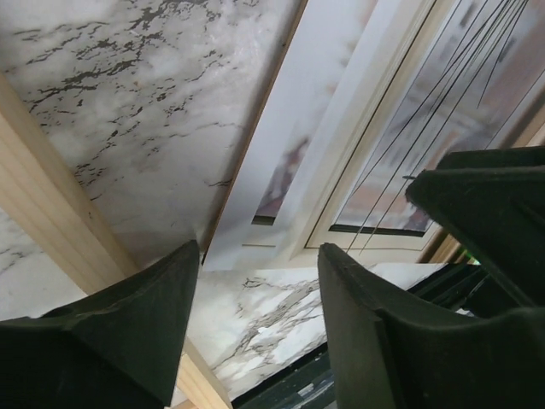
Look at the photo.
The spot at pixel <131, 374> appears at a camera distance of 7.4 cm.
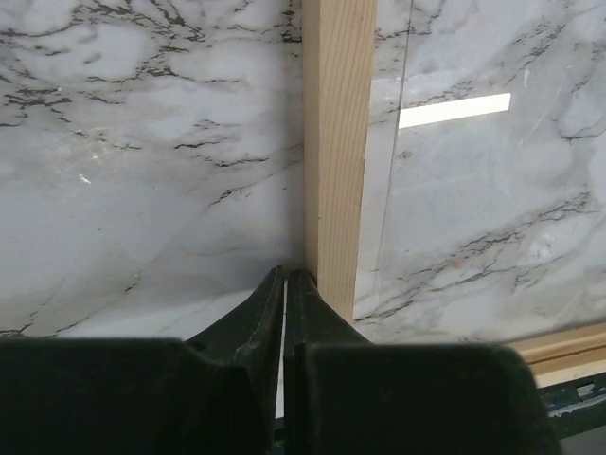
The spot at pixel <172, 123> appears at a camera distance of 11.3 cm.
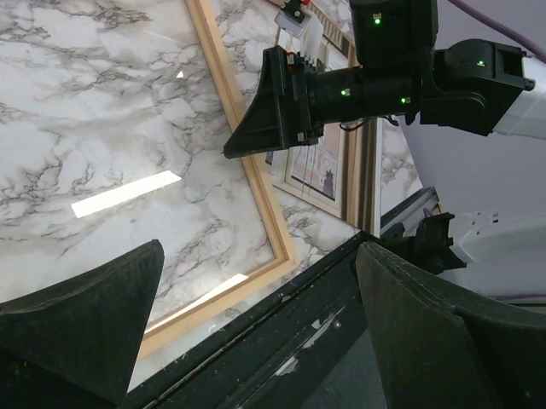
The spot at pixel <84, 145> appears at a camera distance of 32.7 cm.
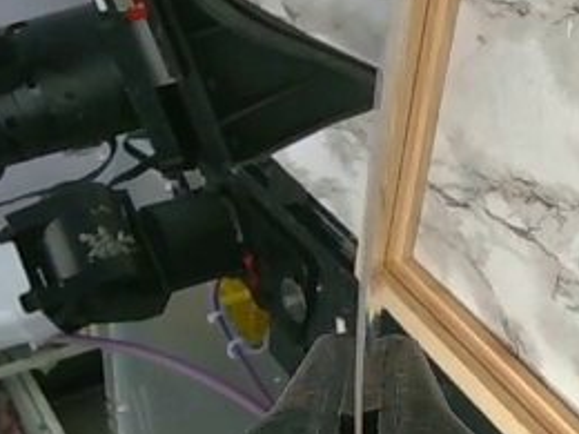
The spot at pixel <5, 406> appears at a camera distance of 298.2 cm.
